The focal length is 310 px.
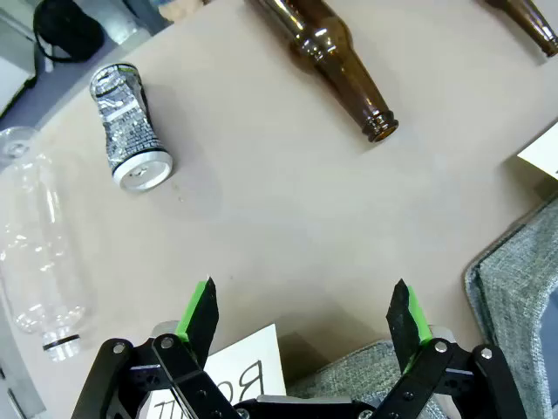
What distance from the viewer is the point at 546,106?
0.627 ft

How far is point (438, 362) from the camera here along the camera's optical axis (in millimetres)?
82

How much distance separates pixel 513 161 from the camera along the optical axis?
0.645ft

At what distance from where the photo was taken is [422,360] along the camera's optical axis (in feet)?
0.277

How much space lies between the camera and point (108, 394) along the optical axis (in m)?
0.070

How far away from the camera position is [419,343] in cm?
9.6

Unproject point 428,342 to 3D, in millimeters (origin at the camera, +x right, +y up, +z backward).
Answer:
(49, -40, -94)

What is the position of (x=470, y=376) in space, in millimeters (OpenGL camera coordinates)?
(61, -49, -82)

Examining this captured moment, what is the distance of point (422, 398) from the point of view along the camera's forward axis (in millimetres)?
70

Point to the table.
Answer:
(288, 201)

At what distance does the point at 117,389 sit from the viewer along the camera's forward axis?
7.5cm
